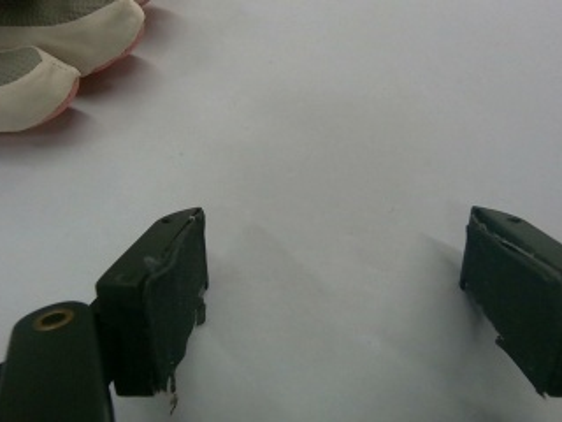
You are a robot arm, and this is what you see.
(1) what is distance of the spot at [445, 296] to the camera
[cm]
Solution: 11.1 cm.
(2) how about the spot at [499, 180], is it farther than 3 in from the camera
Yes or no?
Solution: Yes.
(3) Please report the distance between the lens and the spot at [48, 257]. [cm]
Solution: 12.2 cm.
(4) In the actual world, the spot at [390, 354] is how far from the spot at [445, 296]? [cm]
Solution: 2.4 cm.
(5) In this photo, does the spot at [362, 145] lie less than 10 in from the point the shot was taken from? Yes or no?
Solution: Yes.
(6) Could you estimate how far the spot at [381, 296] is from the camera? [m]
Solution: 0.113 m.
